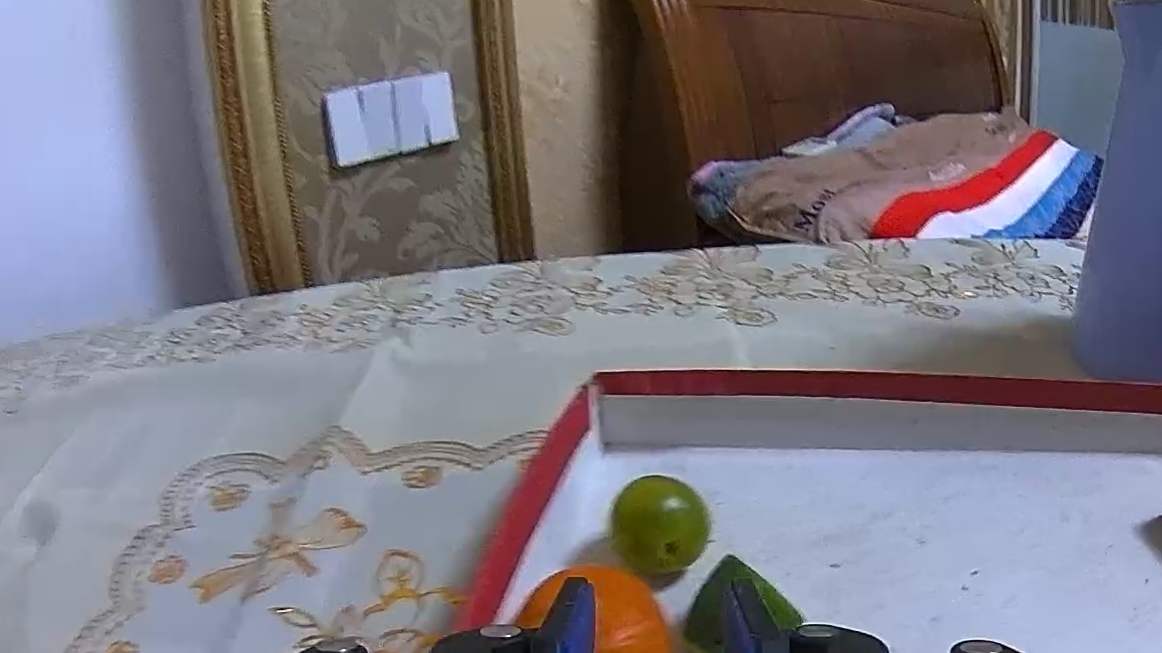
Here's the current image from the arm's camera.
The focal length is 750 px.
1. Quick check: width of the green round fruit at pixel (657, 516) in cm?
3.3
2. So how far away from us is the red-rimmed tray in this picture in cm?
27.3
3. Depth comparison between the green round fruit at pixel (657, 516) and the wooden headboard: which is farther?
wooden headboard
